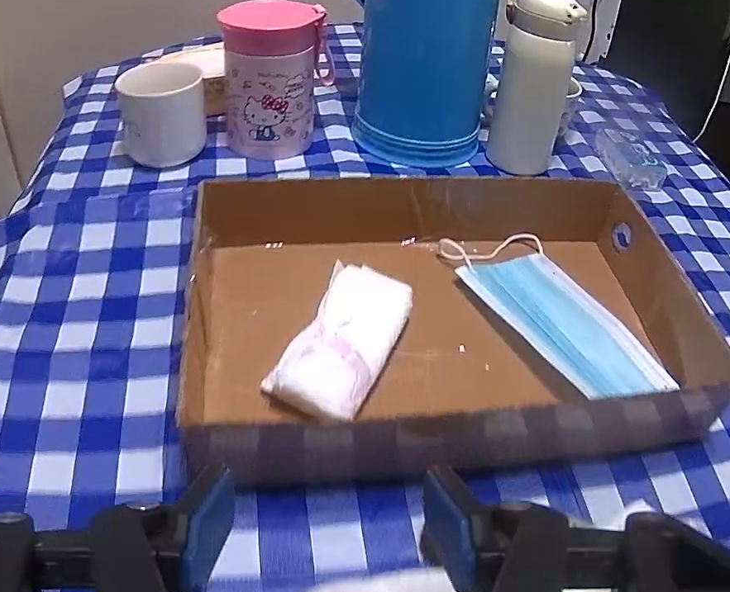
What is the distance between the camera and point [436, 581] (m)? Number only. 0.254
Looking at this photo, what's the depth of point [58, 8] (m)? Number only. 1.085
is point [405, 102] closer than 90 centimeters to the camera yes
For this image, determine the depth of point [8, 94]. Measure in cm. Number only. 118.9
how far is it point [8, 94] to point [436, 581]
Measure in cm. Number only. 139.3
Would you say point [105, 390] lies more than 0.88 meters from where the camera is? no
